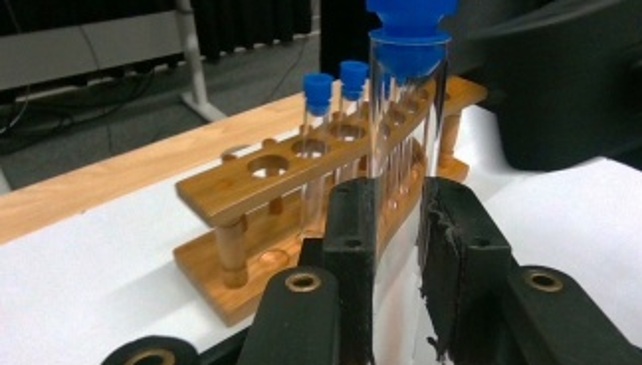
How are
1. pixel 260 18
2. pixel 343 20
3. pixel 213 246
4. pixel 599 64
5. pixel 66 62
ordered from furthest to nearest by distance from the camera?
pixel 260 18
pixel 66 62
pixel 343 20
pixel 213 246
pixel 599 64

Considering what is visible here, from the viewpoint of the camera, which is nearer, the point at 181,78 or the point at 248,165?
the point at 248,165

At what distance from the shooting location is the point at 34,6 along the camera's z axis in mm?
1622

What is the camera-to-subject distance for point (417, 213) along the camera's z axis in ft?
0.258

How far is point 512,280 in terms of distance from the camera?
0.068m

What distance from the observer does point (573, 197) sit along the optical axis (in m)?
0.356

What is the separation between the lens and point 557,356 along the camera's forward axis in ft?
0.170

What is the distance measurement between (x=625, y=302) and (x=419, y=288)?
0.257m

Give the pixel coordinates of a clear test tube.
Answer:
(403, 151)

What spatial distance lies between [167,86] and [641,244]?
2.061m

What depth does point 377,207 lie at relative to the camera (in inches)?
3.12

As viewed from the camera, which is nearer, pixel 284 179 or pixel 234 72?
pixel 284 179

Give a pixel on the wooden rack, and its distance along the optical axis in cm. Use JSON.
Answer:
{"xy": [256, 185], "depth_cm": 22.5}

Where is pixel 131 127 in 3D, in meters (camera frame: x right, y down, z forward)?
(-0.731, -0.210, 1.746)

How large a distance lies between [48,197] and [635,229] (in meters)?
0.492

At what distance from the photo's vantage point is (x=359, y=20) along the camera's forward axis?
1295mm

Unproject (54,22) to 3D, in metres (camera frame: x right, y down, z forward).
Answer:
(-0.983, -0.589, 1.700)

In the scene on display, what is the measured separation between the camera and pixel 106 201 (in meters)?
0.387

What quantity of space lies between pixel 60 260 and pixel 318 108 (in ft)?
0.676
